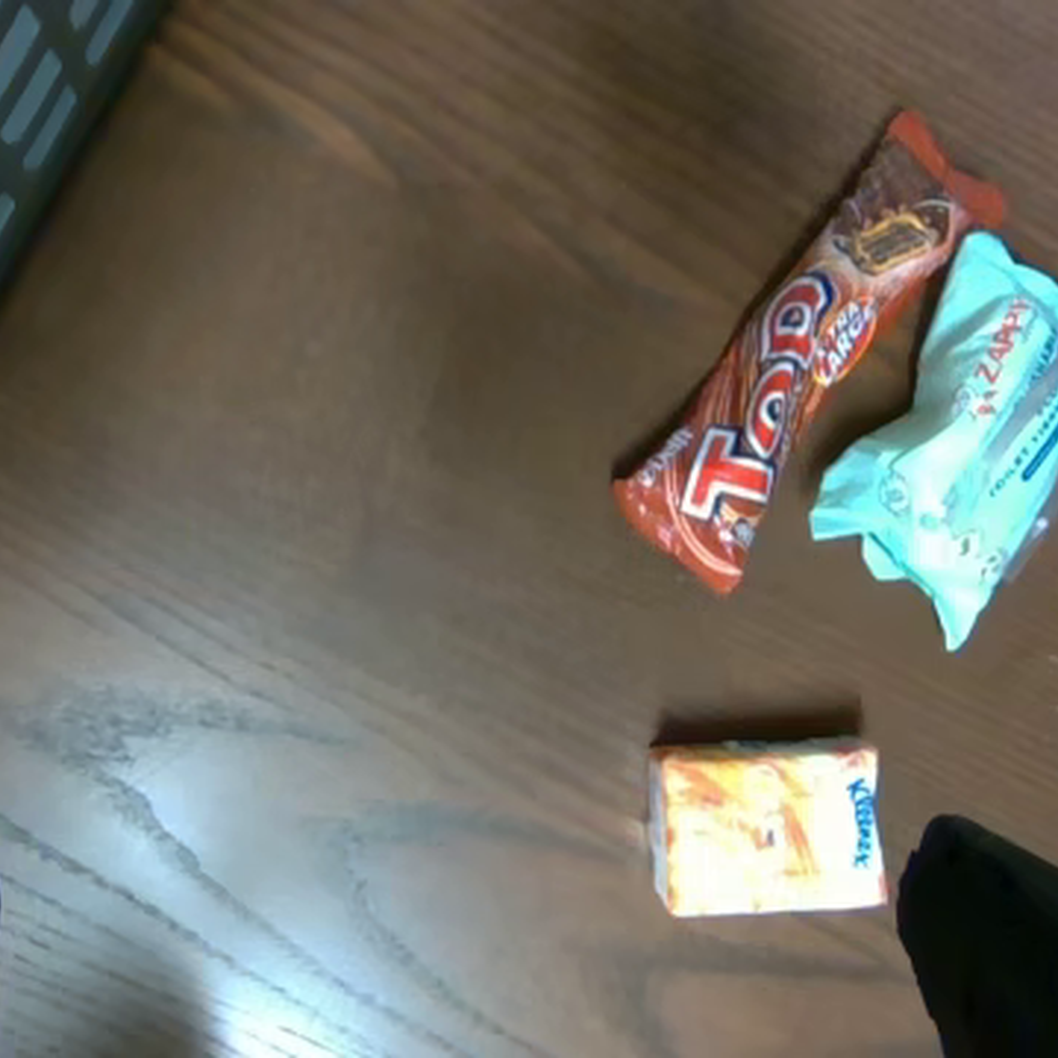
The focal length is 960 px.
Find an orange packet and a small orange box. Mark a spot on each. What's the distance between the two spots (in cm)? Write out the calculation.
Orange packet: pixel (695, 495), depth ≈ 31.4 cm
Small orange box: pixel (768, 841), depth ≈ 30.7 cm
Gap in the image plane ≈ 11.4 cm
Depth gap = 31.4 − 30.7 = 0.7 cm
Straight-line distance = √(gap in the image plane² + depth gap²) = √(11.4² + 0.7²) = 11.4 cm
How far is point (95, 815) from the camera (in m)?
0.322
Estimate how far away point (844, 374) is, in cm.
34.2
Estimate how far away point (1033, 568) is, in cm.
34.6
